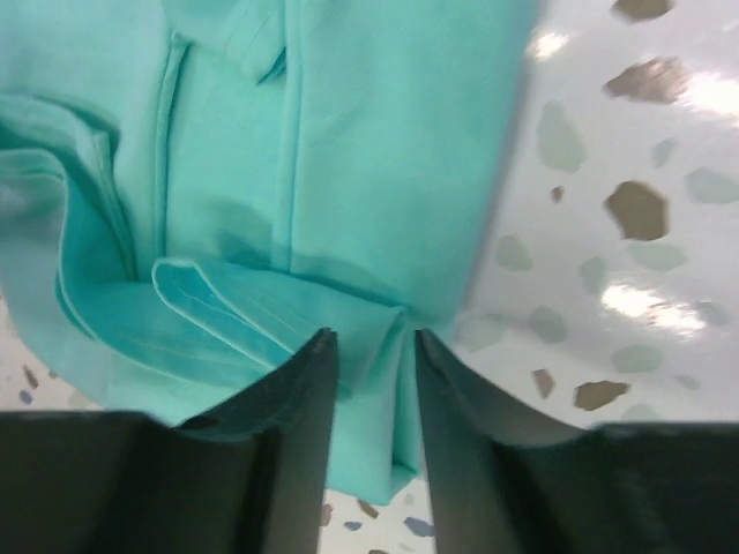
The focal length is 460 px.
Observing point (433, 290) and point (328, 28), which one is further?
point (433, 290)

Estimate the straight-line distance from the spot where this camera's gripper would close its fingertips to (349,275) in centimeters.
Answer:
4.2

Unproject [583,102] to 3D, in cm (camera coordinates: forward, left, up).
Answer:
(13.6, -6.2, 5.5)

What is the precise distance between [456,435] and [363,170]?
0.122 m

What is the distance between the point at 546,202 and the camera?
0.151 metres

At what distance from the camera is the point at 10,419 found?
34 millimetres

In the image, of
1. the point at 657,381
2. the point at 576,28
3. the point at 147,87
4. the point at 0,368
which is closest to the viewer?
the point at 576,28

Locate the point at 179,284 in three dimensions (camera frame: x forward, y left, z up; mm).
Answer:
(177, 78, 0)

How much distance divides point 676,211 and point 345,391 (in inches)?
4.88

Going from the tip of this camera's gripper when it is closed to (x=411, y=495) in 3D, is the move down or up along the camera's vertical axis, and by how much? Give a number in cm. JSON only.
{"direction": "down", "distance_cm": 8.8}

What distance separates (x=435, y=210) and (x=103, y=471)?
5.58 inches

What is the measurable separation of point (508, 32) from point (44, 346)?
289 mm

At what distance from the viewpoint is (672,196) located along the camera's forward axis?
0.450 feet

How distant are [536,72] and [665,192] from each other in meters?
0.054

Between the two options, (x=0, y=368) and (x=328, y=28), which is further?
(x=0, y=368)

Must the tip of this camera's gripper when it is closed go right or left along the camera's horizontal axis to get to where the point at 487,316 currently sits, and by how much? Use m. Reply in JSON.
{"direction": "right", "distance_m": 0.043}

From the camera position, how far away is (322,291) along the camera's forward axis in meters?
0.181

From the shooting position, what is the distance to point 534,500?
0.138 ft

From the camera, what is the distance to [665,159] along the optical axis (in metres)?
0.134

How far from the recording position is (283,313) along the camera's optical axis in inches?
6.82

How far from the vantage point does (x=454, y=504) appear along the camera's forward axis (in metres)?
0.065

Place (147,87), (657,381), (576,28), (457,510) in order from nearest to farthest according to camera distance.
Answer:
(457,510) → (576,28) → (657,381) → (147,87)

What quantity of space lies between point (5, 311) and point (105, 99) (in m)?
0.187

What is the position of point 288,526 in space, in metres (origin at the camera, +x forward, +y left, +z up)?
(0.070, 0.014, -0.038)

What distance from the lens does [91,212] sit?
0.204 metres

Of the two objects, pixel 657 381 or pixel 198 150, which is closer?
pixel 657 381

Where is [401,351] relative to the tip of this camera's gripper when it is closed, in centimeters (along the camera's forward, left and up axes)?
(2.9, -1.0, -0.8)
